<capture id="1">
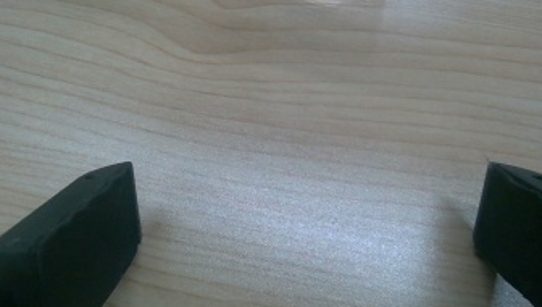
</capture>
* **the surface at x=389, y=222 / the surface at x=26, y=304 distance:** 85 mm.
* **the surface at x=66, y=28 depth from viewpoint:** 136 mm.
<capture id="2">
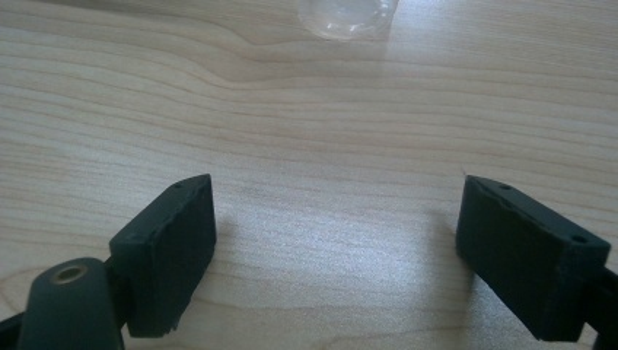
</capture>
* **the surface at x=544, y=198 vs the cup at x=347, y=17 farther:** The cup at x=347, y=17.
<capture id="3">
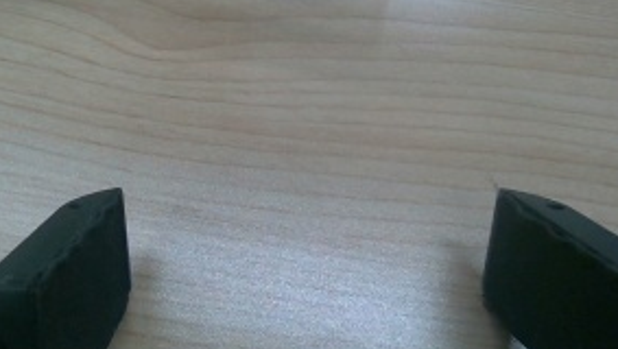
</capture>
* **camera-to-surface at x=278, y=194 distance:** 115 mm.
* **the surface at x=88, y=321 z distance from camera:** 70 mm.
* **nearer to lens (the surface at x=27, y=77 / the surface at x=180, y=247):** The surface at x=180, y=247.
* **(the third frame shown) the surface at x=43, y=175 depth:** 112 mm.
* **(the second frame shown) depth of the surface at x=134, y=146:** 121 mm.
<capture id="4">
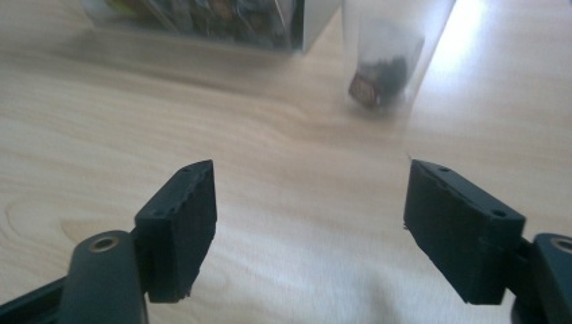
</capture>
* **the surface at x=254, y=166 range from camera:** 176 mm.
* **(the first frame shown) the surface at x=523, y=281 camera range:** 71 mm.
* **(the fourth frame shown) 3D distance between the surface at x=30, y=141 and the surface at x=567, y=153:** 344 mm.
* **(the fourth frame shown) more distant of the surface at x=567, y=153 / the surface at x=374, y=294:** The surface at x=567, y=153.
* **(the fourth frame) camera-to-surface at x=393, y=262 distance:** 132 mm.
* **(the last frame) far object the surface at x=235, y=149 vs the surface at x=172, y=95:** The surface at x=172, y=95.
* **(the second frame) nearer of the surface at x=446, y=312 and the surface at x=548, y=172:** The surface at x=446, y=312.
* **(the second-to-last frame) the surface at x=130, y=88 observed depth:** 128 mm.
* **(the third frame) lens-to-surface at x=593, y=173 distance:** 124 mm.
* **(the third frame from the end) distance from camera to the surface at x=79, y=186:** 113 mm.
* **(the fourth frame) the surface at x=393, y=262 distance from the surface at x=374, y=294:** 18 mm.
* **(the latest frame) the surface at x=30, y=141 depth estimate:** 208 mm.
